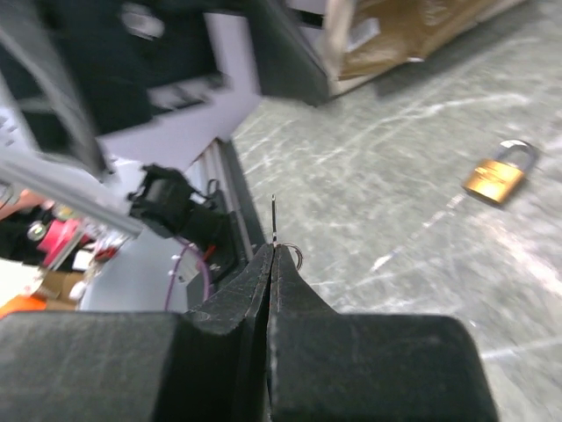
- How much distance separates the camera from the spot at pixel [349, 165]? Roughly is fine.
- 434 mm
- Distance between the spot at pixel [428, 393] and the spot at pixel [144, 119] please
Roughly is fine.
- 186 mm
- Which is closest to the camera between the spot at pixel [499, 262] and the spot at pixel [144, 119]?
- The spot at pixel [144, 119]
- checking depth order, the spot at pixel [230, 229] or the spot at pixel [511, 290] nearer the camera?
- The spot at pixel [511, 290]
